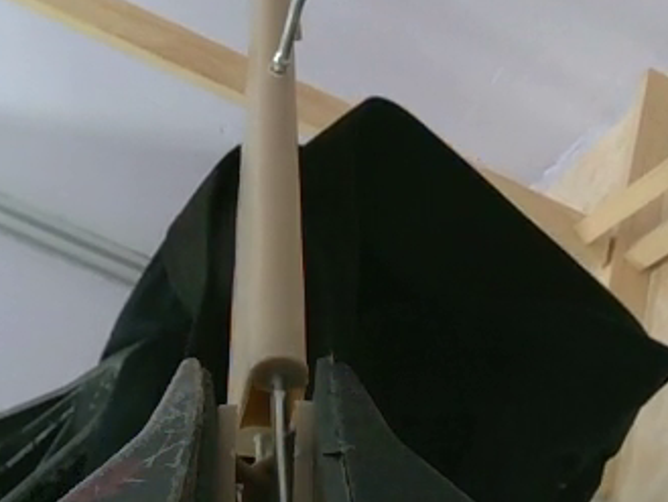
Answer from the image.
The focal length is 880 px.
**Looking at this photo, is the spot at 7,228 farther from the camera than the spot at 660,220? Yes or no?**
Yes

**farther from camera: the spot at 29,248 or the spot at 401,500?**
The spot at 29,248

**Is the spot at 291,332 less than 100 mm out from the lens? Yes or no?**
No

**i need the depth for the spot at 303,68**
685 mm

**What's the distance to the spot at 453,104 from the camera position?**
671 mm

**Distance between the spot at 291,332 and the spot at 660,220 please**
372 mm

